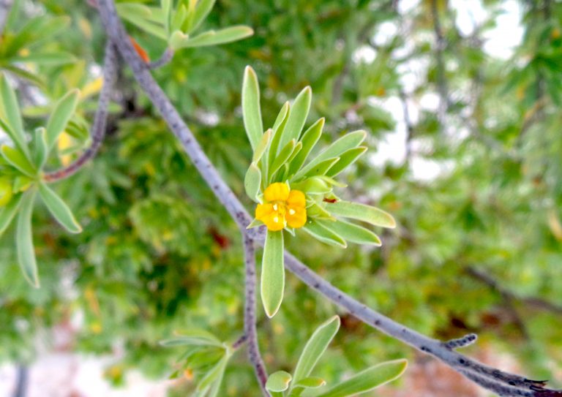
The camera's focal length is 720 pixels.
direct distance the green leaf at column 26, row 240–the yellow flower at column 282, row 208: 77 millimetres.
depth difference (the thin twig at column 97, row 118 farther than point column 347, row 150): 31 millimetres.
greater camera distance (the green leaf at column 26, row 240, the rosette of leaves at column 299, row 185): The green leaf.
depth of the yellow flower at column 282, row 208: 156 millimetres.
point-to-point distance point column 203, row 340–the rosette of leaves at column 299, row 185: 57 millimetres.
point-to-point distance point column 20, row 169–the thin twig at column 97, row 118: 24 millimetres.
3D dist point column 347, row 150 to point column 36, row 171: 85 millimetres.
